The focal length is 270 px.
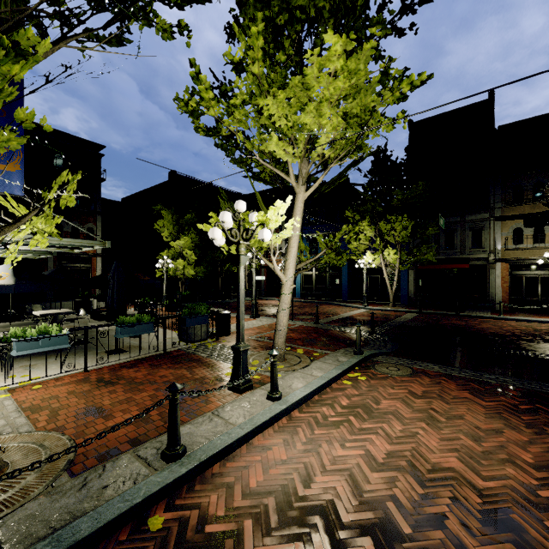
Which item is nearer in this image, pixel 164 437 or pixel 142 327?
pixel 164 437

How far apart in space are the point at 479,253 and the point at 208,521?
2262cm

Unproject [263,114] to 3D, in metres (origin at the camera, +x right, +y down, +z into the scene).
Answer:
(-0.22, -3.22, 5.52)

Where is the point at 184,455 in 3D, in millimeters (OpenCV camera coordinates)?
(-1106, 2228, 3387)

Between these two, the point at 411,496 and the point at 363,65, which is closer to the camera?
the point at 411,496

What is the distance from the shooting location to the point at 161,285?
93.2 feet

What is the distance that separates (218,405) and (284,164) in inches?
241

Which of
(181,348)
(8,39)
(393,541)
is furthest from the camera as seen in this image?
(181,348)

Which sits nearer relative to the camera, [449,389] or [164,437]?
[164,437]

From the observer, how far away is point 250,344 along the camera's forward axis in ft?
29.5

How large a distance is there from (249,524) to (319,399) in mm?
2868

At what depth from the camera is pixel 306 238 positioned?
2747cm

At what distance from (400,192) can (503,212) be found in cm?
732

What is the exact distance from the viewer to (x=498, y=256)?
18.3m

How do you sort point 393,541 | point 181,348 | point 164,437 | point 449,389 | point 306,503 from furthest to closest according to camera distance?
point 181,348 → point 449,389 → point 164,437 → point 306,503 → point 393,541

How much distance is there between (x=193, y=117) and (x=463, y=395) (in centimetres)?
739

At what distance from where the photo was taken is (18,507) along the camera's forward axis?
2.62 meters

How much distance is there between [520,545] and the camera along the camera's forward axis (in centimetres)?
241

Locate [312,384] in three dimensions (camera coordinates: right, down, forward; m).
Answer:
(0.77, 2.23, 5.56)

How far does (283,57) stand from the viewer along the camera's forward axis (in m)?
4.66

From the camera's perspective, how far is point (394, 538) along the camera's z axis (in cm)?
247

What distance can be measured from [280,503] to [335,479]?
28.6 inches

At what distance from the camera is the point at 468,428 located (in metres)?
4.24
